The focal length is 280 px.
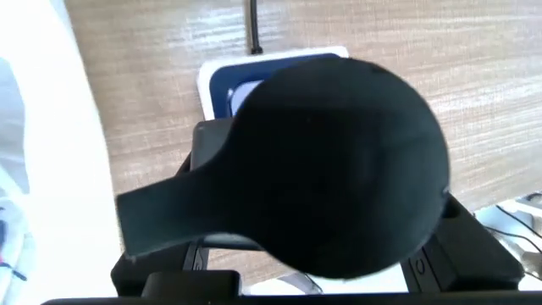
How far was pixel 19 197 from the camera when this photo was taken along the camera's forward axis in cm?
19.9

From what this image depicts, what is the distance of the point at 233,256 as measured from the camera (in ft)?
0.79

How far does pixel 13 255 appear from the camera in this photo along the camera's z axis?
0.20m

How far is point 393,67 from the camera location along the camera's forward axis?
24.7cm

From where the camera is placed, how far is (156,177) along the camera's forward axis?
0.22 meters

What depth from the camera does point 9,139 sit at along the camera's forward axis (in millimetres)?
193

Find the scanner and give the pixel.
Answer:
(222,85)

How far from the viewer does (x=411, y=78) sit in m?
0.25

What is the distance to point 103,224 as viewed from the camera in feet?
0.67
